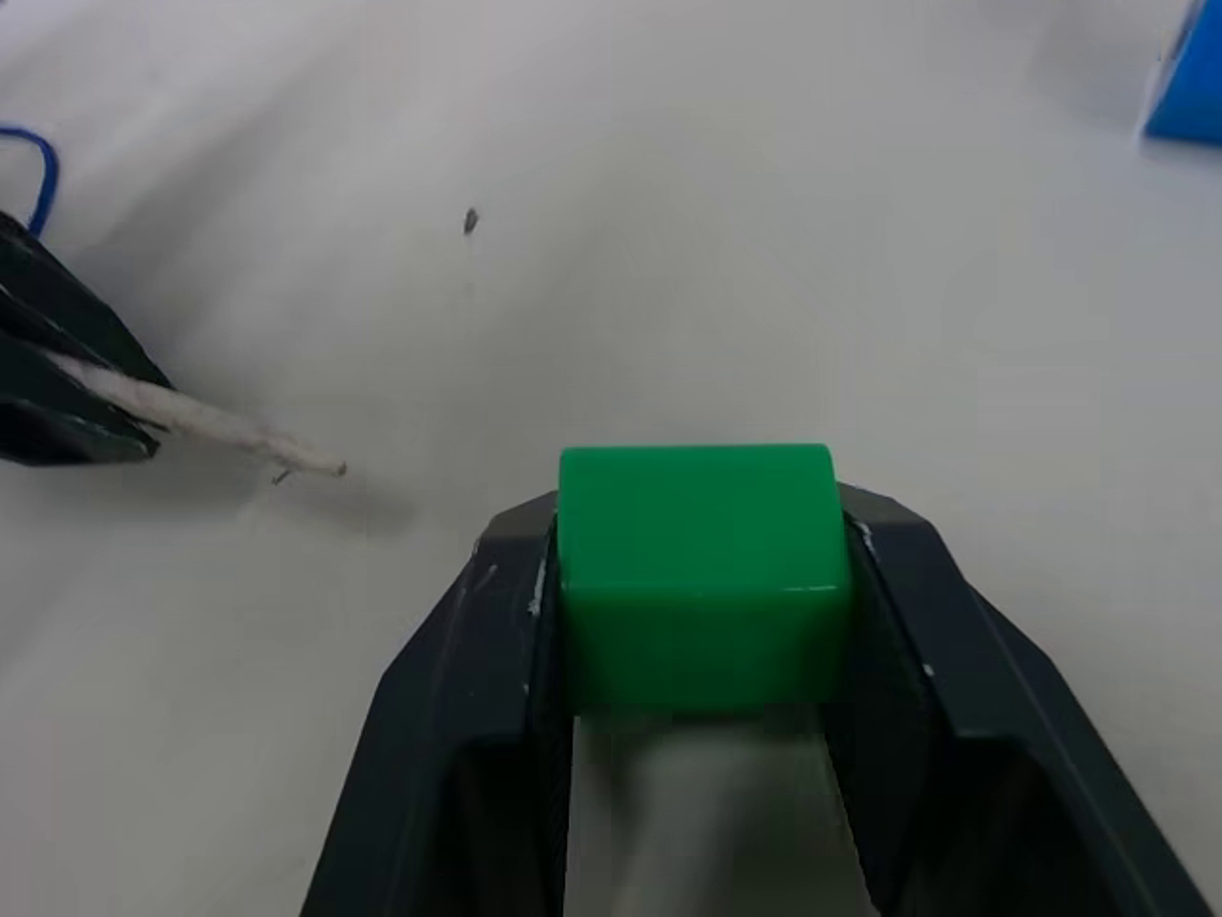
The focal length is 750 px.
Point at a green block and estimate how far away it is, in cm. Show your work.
Pixel: (701, 553)
Opposite edges: (562, 581), (849, 577)
Size in the image = √((849 - 562)² + (581 - 577)²) = 287 px
Actual size ≈ 2.7 cm
Distance = focal length × actual size / size in the image = 750 × 2.7 / 287 = 7.1 cm
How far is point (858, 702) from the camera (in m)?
0.071
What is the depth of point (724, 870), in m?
0.083
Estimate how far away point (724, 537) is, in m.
0.074
